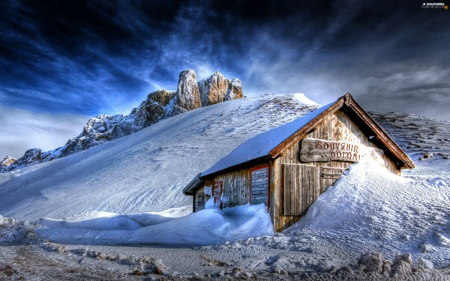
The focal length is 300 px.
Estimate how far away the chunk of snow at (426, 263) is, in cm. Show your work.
Edge pixels: (417, 259), (433, 266)
Physical size ≈ 31.1 cm
Size in pixels = √((433 − 417)² + (266 − 259)²) = 17 px
Distance from the camera = focal length × physical size ÷ size in pixels = 300 × 31.1 ÷ 17 = 548.8 cm
